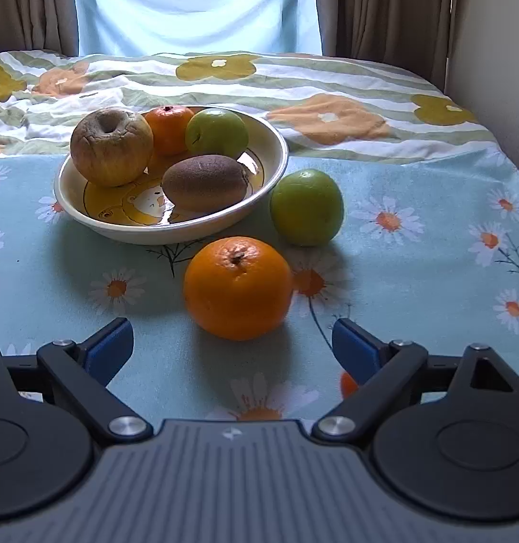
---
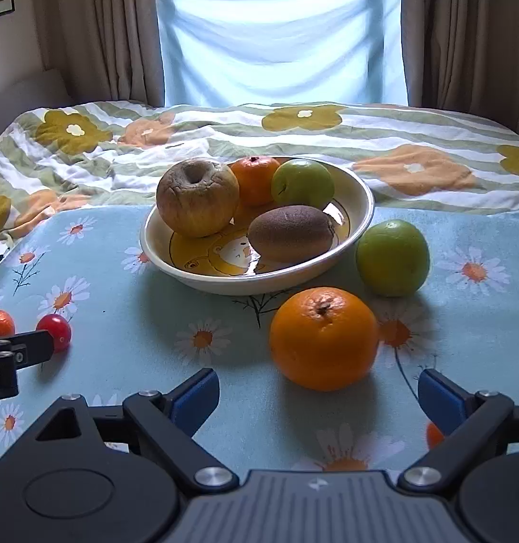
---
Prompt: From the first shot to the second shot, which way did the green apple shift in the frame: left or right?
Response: Right

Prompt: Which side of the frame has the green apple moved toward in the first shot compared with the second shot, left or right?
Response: Left

